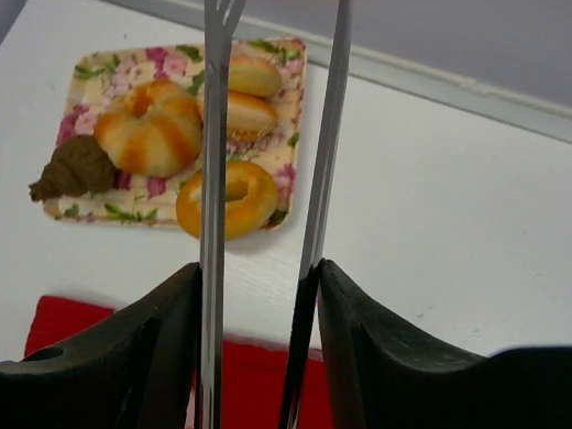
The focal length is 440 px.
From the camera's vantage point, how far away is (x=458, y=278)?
0.37 m

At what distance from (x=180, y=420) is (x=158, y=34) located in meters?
0.52

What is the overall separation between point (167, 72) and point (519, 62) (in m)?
0.36

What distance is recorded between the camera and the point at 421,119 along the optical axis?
41.8cm

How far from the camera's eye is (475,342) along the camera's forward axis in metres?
0.36

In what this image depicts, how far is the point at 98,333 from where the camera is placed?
84mm

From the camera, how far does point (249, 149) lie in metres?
0.45

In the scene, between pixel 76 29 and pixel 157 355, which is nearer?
pixel 157 355

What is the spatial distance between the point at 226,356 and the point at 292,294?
3.23 inches

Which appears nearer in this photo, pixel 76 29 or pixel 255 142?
pixel 255 142

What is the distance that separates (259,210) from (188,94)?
0.516ft

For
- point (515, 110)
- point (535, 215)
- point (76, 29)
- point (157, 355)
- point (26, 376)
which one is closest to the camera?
point (26, 376)

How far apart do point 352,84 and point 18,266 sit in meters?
0.43

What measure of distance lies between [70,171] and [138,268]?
0.12 meters

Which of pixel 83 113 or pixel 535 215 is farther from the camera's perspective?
pixel 83 113

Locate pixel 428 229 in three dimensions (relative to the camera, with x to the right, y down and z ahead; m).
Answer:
(0.127, 0.013, 0.389)

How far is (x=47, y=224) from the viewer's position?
49.6 cm

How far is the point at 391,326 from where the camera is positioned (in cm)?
8.7

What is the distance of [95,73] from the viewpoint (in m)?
0.53

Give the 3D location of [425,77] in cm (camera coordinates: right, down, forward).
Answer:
(13.7, -13.5, 42.8)

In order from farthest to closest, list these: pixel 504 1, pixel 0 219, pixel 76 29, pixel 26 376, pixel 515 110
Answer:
pixel 76 29
pixel 0 219
pixel 515 110
pixel 504 1
pixel 26 376

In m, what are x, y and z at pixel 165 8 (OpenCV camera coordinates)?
(-0.151, -0.259, 0.537)

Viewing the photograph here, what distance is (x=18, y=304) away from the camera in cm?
47.8
